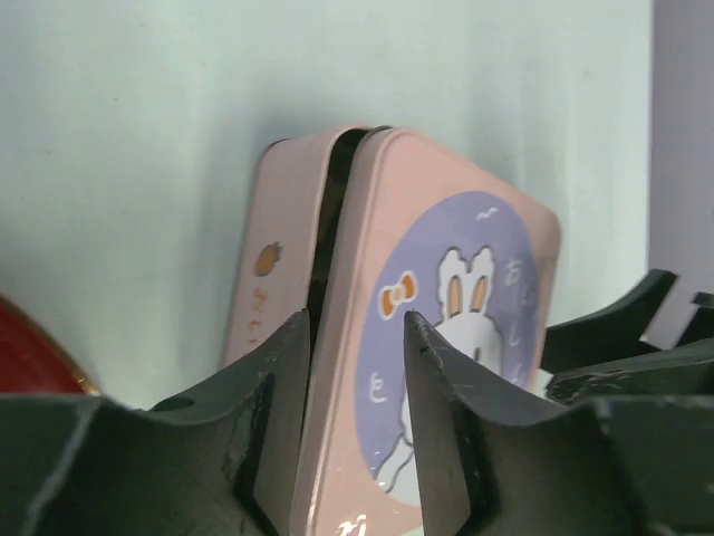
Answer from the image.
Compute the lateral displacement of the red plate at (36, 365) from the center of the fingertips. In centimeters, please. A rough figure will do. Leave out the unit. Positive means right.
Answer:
-11
